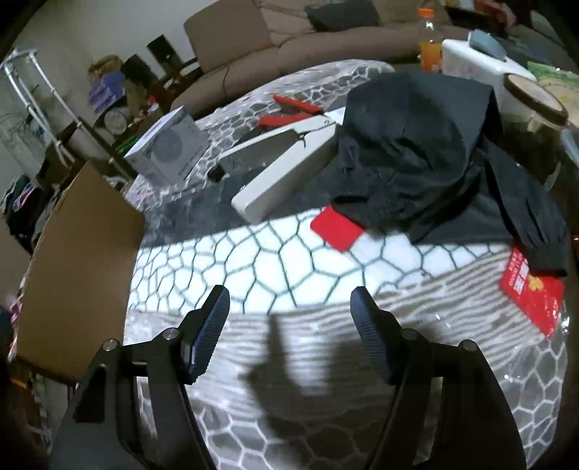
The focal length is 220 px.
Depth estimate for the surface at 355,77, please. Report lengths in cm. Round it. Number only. 35
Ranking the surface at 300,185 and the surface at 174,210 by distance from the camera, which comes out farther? surface at 174,210
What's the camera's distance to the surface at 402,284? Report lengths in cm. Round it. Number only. 15
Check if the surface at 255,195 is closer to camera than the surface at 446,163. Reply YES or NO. NO.
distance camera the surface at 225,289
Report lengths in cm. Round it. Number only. 11
